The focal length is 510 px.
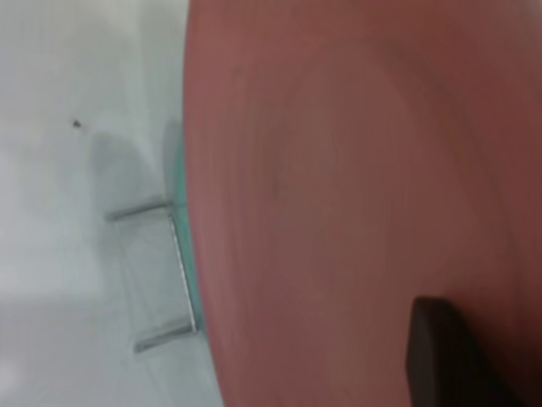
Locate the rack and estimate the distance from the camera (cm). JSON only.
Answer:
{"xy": [145, 211], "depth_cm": 35.0}

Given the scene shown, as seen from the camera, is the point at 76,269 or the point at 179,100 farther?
the point at 179,100

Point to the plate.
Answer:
(339, 170)

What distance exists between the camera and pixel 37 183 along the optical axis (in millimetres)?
320

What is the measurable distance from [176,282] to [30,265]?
0.300 ft

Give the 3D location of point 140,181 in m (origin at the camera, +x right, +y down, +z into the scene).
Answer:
(-0.087, -0.018, 0.352)

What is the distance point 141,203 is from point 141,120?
0.058 meters

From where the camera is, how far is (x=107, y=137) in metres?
0.346

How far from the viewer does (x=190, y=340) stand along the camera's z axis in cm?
35.1

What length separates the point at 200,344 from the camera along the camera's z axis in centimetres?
35.3

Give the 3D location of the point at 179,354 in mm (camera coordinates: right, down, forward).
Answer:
(-58, 98, 346)

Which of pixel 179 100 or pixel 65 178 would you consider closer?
pixel 65 178

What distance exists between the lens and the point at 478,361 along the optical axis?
0.096 meters

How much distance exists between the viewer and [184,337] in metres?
0.349

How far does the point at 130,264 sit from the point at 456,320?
0.864 ft

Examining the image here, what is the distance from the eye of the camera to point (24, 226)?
0.312 metres

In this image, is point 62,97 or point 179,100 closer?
point 62,97

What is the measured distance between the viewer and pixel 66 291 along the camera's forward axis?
12.50 inches

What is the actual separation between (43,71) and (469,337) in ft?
1.034
